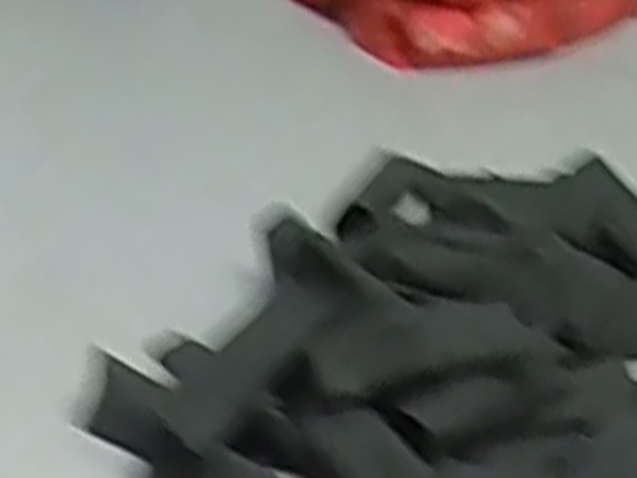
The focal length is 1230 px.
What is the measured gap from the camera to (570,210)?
28.30 inches

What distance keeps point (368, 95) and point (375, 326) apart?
375mm

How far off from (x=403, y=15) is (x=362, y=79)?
0.058 meters

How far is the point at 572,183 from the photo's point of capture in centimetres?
72.8

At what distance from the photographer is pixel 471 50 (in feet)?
3.189

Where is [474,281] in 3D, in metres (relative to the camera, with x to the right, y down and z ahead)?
(0.078, 0.022, 0.614)

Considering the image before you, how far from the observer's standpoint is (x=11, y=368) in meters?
0.652

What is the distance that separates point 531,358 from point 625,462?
0.067m

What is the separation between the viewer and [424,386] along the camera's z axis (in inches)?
22.58

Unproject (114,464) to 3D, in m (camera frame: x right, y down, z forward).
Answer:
(-0.101, 0.111, 0.595)

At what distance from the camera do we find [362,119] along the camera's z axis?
0.907 metres

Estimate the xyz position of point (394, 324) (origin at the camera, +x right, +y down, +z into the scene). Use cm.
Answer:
(3.7, 4.2, 59.6)

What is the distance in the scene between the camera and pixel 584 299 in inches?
25.79

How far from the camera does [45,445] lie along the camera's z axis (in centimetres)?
60.3

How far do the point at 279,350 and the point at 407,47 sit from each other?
17.23 inches

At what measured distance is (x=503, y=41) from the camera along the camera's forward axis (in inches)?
38.63

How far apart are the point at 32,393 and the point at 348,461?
178mm
